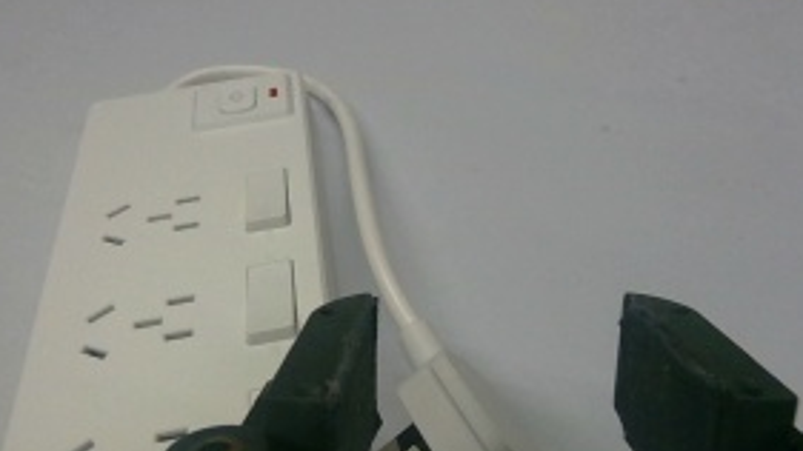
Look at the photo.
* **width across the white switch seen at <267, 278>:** 13 millimetres
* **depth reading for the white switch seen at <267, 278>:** 185 millimetres
